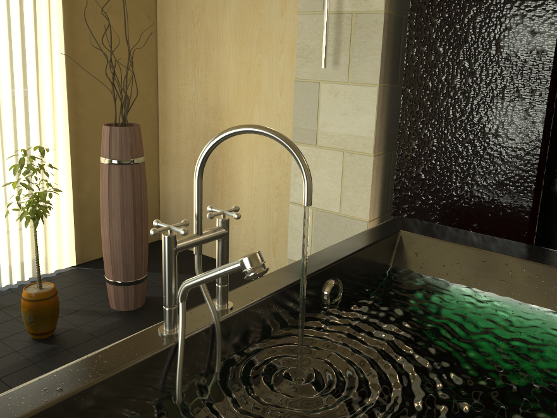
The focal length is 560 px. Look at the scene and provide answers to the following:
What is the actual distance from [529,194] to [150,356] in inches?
63.6

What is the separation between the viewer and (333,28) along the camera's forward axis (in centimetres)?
251

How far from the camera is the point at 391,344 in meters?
1.45

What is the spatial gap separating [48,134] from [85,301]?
0.98 metres

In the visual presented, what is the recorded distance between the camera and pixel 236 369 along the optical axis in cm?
132

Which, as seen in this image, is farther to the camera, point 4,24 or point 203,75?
point 203,75

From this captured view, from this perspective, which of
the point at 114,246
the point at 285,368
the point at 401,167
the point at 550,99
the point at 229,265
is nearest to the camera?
the point at 229,265

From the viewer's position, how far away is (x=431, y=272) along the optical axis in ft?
6.28

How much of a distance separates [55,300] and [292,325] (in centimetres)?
156

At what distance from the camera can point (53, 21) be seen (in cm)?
309

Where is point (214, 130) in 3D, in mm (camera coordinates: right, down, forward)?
(-410, -499, 3553)

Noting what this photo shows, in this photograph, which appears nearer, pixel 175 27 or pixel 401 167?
pixel 401 167

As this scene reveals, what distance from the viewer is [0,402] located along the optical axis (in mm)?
991

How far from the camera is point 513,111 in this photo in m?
2.12

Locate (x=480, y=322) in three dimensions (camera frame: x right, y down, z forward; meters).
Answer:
(0.57, 0.32, 1.60)

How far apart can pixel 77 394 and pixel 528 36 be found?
6.22 feet

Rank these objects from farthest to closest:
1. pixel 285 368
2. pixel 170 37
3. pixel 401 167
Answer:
pixel 170 37 > pixel 401 167 > pixel 285 368

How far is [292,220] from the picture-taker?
2878 millimetres

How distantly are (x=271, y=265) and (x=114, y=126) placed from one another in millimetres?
1279

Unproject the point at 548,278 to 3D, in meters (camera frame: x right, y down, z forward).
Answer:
(0.83, 0.21, 1.72)

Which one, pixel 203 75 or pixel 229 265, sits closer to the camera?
pixel 229 265

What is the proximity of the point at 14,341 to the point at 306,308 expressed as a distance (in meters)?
1.71

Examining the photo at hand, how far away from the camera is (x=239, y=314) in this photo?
1.37 metres
